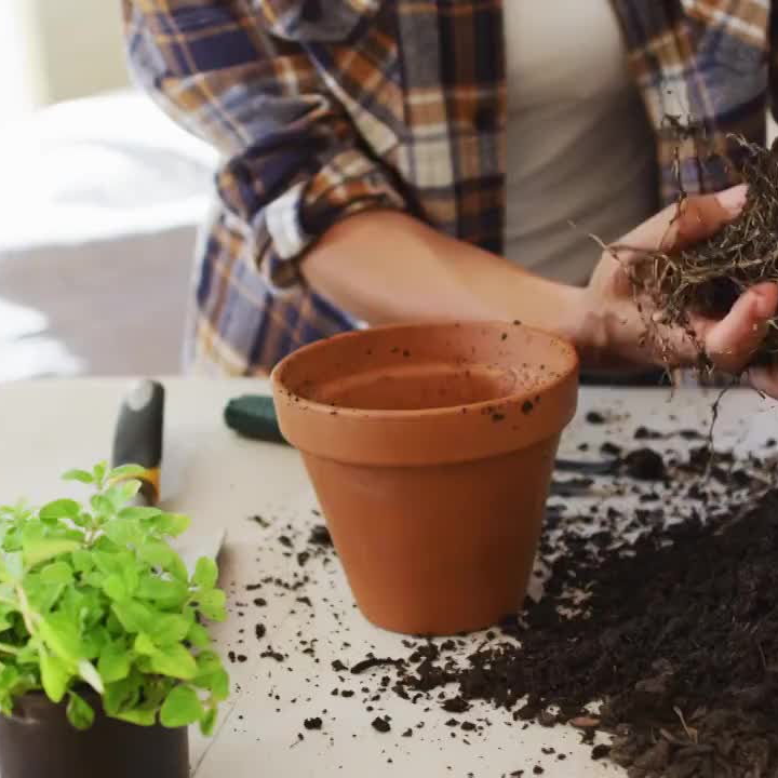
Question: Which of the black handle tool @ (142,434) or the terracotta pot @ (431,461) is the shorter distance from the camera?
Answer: The terracotta pot

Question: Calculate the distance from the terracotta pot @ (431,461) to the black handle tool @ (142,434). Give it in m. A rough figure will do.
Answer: 0.25 m

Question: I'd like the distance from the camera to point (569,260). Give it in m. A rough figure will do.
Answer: 1.35 m

